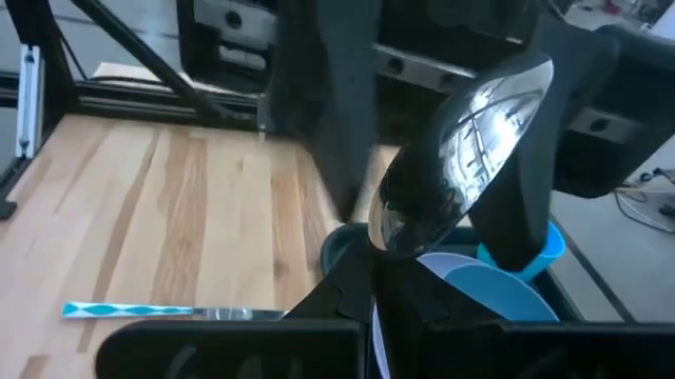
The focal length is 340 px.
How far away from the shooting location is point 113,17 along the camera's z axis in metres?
0.462

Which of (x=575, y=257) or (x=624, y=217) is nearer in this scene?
(x=575, y=257)

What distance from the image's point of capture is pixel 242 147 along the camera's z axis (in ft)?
1.917

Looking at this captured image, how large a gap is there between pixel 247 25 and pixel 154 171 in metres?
0.444

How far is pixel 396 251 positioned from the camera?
8.6 cm

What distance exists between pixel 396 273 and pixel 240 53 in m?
0.106

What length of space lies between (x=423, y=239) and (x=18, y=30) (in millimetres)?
621

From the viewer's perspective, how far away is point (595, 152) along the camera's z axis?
5.52 inches

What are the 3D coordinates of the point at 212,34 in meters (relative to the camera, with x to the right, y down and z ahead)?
(-0.048, -0.061, 0.130)

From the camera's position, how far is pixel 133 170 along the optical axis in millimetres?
492

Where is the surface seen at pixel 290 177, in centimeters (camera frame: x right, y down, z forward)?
(-7.9, -2.5, 56.1)

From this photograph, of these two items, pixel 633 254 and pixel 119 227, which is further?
pixel 633 254

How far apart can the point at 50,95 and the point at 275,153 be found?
34.0 cm

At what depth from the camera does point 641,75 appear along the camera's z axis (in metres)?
0.119

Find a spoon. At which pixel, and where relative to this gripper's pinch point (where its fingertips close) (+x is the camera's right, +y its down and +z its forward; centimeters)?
(463, 158), offset (1.7, -2.6, -3.3)

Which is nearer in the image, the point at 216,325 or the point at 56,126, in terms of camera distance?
the point at 216,325

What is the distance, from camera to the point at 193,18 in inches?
4.95

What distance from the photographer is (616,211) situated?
2432mm
